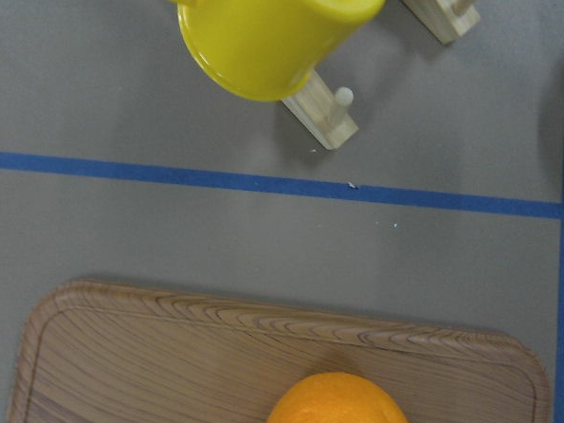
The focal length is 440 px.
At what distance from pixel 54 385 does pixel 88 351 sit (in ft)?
0.085

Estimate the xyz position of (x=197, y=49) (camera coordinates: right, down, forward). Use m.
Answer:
(-0.039, -0.075, 0.205)

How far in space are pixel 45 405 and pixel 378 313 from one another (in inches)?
7.64

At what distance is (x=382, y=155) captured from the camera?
0.890ft

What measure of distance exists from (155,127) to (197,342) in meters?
0.130

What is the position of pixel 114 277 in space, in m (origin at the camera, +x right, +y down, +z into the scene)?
(-0.099, 0.039, 0.260)

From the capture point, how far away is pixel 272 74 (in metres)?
0.202

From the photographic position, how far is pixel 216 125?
0.884ft

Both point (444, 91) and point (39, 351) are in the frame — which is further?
point (444, 91)

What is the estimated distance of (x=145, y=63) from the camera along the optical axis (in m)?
0.271

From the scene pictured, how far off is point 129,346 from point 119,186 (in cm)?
9.3

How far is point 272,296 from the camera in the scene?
10.32 inches

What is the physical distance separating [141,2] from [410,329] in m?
0.256

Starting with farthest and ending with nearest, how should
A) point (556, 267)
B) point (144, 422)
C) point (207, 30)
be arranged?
point (556, 267) > point (144, 422) > point (207, 30)

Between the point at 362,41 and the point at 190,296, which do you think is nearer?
the point at 190,296

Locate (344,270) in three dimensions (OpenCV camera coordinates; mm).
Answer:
(38, 36, 265)

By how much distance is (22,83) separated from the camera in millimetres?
268

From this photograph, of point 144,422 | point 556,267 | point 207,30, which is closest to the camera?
point 207,30

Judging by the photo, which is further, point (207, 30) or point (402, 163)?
point (402, 163)

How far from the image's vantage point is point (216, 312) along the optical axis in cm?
24.7

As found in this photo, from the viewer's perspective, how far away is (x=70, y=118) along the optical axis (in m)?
0.267

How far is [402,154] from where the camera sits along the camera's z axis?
0.891ft

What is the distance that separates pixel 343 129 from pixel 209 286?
0.121m
